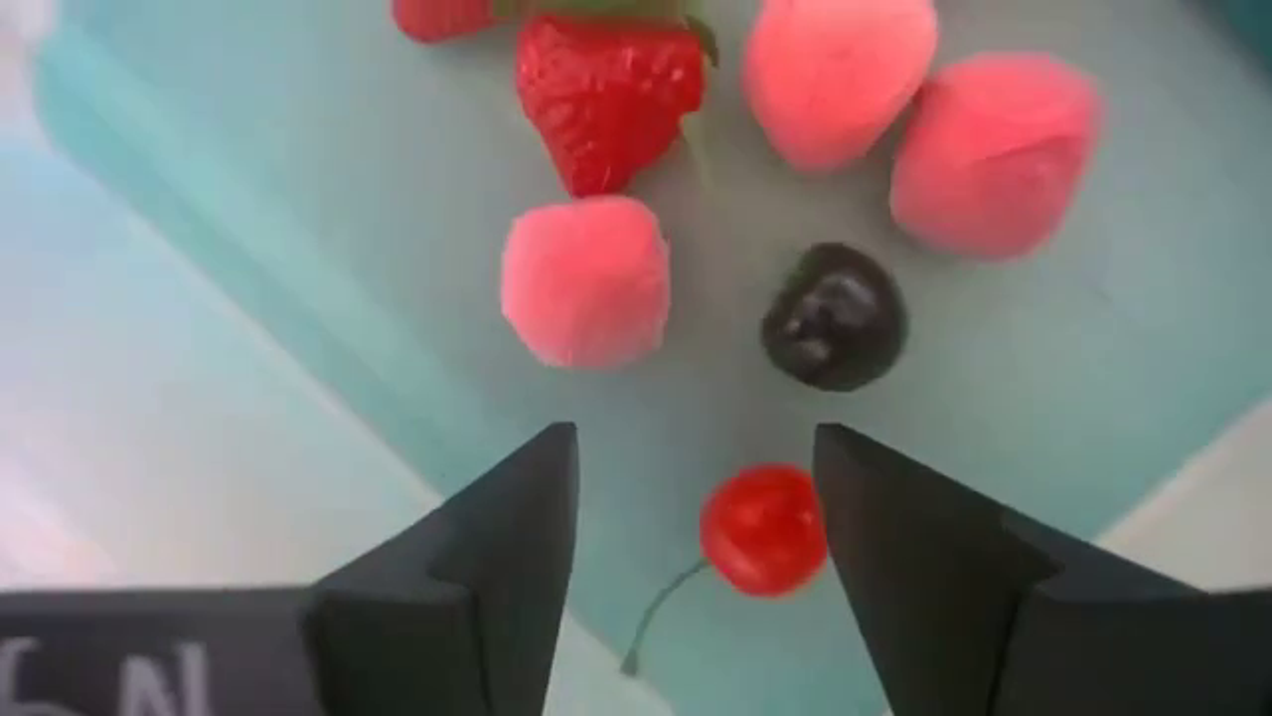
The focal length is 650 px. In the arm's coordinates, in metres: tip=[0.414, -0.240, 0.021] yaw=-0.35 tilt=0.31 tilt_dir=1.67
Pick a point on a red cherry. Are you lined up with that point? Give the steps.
Red cherry: pixel (762, 514)
Where the gripper would land: (707, 436)
Error right in the image ≈ 0.011 m
Error up in the image ≈ -0.012 m
Image right, in the arm's axes = (cos(yaw), sin(yaw)) = (cos(-0.35), sin(-0.35)) = (0.939, -0.343)
Image up, in the arm's axes = (-sin(yaw), cos(yaw)) = (0.343, 0.939)
Move = error right · image right + error up · image up = 0.011 · (0.939, -0.343) + (-0.012) · (0.343, 0.939) = (0.006, -0.015) m
New position = tip + move = (0.414, -0.240) + (0.006, -0.015) = (0.420, -0.255) m
Length of the move = √(0.006² + (-0.015)²) = 0.016 m
Lined up (within 0.02 m)? 0.016 < 0.02, so yes
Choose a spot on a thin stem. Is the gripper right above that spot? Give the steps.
Thin stem: pixel (696, 569)
Where the gripper would land: (707, 436)
Error right in the image ≈ -0.002 m
Error up in the image ≈ -0.030 m
Image right, in the arm's axes = (cos(yaw), sin(yaw)) = (cos(-0.35), sin(-0.35)) = (0.939, -0.343)
Image up, in the arm's axes = (-sin(yaw), cos(yaw)) = (0.343, 0.939)
Move = error right · image right + error up · image up = -0.002 · (0.939, -0.343) + (-0.030) · (0.343, 0.939) = (-0.012, -0.027) m
New position = tip + move = (0.414, -0.240) + (-0.012, -0.027) = (0.402, -0.267) m
Length of the move = √((-0.012)² + (-0.027)²) = 0.030 m
Lined up (within 0.02 m)? 0.030 ≥ 0.02, so no
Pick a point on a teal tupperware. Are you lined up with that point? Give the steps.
Teal tupperware: pixel (320, 148)
Where the gripper would land: (707, 436)
Error right in the image ≈ -0.083 m
Error up in the image ≈ 0.062 m
Image right, in the arm's axes = (cos(yaw), sin(yaw)) = (cos(-0.35), sin(-0.35)) = (0.939, -0.343)
Image up, in the arm's axes = (-sin(yaw), cos(yaw)) = (0.343, 0.939)
Move = error right · image right + error up · image up = -0.083 · (0.939, -0.343) + 0.062 · (0.343, 0.939) = (-0.057, 0.087) m
New position = tip + move = (0.414, -0.240) + (-0.057, 0.087) = (0.357, -0.153) m
Length of the move = √((-0.057)² + 0.087²) = 0.104 m
Lined up (within 0.02 m)? 0.104 ≥ 0.02, so no
